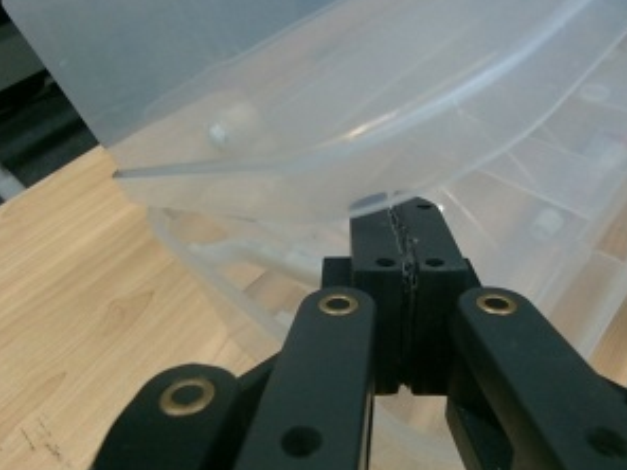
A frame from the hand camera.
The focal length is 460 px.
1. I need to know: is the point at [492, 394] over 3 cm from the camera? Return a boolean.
true
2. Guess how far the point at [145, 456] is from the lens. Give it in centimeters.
5.3 cm
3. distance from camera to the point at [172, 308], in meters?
0.303 m
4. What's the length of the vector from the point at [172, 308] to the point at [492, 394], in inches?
10.5 in
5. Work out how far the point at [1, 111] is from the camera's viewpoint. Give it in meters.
1.816 m
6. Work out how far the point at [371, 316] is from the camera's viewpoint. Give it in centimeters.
7.5 cm
